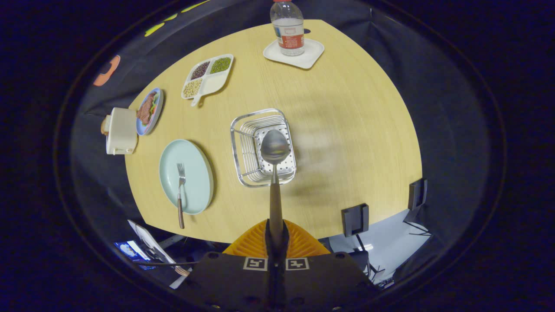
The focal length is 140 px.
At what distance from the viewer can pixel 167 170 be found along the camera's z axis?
296mm

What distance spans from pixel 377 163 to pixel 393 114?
0.136m

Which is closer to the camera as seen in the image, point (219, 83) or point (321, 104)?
point (321, 104)

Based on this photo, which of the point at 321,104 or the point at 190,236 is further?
the point at 190,236

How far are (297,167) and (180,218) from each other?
333mm

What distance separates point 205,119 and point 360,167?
1.191ft

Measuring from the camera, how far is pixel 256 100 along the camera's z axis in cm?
26.8

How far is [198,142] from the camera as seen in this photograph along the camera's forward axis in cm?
29.2

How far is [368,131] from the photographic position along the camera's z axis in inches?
9.14

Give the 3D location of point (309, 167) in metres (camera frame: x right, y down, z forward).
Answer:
(0.051, 0.018, 0.254)

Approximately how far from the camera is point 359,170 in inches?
9.36

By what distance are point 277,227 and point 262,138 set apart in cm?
19.5

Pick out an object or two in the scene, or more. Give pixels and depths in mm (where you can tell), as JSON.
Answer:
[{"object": "white coaster", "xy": [310, 56], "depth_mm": 237}, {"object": "cream box", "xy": [120, 131]}, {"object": "fork", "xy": [180, 195], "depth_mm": 280}, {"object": "spoon", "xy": [275, 149]}, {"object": "wire cutlery holder", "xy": [243, 130]}, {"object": "table", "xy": [346, 108], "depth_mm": 239}]

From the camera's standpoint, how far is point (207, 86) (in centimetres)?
27.5

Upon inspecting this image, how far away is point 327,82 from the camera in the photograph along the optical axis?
9.53 inches

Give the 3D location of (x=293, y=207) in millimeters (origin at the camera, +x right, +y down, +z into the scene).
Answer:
(23, 110, 261)

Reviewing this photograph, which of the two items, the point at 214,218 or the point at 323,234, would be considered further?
the point at 214,218

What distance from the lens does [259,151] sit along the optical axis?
264 millimetres
